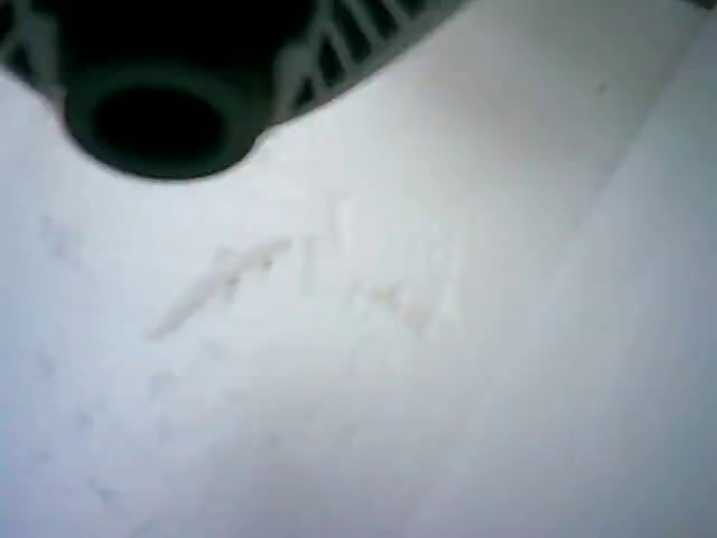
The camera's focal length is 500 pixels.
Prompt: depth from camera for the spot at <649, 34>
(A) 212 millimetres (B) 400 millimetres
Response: A

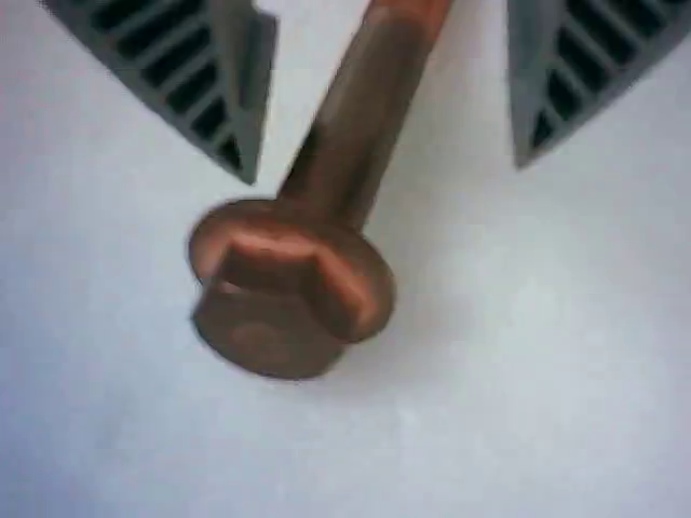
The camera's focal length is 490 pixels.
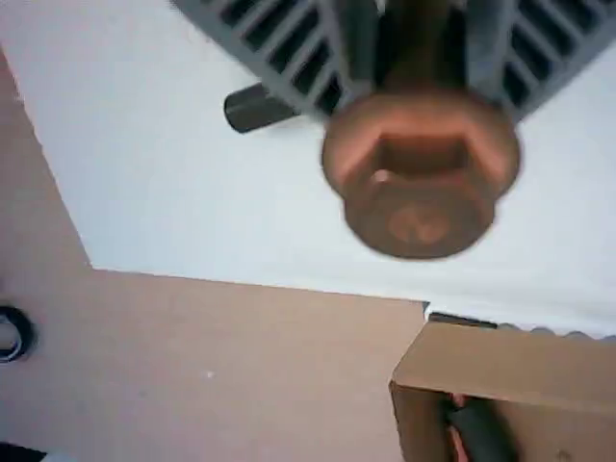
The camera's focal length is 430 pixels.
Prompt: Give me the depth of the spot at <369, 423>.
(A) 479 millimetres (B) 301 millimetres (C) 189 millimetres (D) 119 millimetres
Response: B

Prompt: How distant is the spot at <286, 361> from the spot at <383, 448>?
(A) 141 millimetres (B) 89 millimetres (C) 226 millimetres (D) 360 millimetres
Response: B

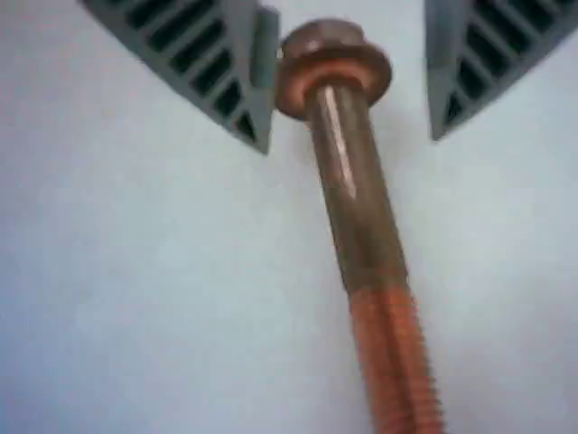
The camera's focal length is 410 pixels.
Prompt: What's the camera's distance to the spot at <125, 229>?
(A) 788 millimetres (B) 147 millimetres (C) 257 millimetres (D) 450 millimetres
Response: B

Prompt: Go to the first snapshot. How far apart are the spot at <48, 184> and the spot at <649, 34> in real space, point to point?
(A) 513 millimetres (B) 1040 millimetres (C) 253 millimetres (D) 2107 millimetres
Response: C

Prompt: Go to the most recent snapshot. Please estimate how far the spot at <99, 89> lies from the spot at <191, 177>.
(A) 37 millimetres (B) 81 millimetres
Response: A

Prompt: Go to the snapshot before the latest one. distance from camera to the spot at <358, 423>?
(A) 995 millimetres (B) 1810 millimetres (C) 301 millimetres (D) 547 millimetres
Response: C

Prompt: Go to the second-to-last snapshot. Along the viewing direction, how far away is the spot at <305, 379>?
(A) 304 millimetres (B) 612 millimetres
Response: A

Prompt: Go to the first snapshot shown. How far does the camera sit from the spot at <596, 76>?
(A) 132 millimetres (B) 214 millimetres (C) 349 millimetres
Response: B

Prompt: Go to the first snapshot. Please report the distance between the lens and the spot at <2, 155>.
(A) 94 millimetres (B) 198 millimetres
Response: B

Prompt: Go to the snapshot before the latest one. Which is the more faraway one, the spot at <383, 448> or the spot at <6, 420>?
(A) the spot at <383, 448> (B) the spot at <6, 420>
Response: A

